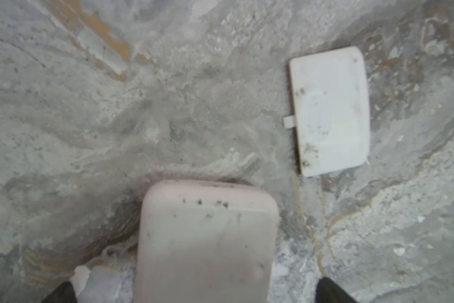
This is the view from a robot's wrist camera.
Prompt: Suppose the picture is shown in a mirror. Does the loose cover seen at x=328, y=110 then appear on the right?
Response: no

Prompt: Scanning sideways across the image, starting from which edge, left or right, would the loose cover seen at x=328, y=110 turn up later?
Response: left

